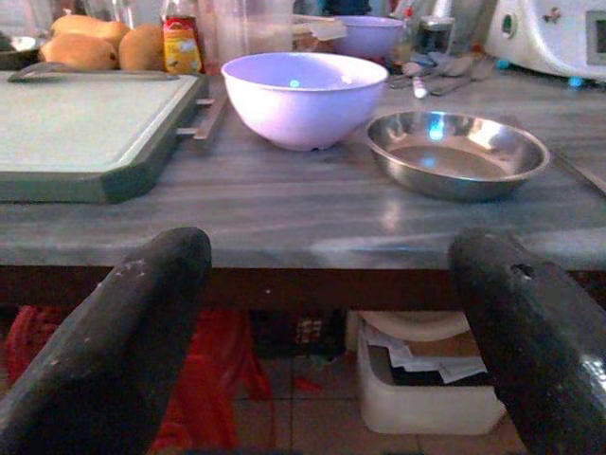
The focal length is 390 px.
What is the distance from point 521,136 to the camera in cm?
31.7

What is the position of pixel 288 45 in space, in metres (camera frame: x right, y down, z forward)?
(-0.025, -0.230, 0.478)

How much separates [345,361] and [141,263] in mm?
954

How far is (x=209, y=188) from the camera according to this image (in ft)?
0.93

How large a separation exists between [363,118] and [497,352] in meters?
0.26

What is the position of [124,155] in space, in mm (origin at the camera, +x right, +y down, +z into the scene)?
(-132, -54, 275)

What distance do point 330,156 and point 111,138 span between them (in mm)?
179

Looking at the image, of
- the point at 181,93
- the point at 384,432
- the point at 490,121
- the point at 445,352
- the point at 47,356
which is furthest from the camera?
the point at 384,432

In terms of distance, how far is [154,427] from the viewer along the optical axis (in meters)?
0.07

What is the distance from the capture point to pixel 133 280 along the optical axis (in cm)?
7.0

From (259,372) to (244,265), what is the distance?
0.63 metres

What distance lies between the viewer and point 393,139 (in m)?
0.33

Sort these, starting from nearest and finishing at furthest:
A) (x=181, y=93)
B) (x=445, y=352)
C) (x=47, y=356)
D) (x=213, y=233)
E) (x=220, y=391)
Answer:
(x=47, y=356) → (x=213, y=233) → (x=181, y=93) → (x=220, y=391) → (x=445, y=352)

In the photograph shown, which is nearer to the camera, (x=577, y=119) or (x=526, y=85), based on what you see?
(x=577, y=119)

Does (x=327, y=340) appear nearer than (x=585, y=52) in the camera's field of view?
No

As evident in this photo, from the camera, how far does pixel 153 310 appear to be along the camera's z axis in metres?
0.07

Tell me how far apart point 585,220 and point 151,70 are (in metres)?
0.47

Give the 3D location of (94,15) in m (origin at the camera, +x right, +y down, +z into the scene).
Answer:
(-0.329, -0.330, 0.585)

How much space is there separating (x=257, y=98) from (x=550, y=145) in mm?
285

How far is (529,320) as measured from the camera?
0.07 meters

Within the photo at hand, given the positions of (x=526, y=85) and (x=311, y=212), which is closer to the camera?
(x=311, y=212)

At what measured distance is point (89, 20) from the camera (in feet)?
1.81

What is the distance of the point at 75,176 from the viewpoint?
0.25 m
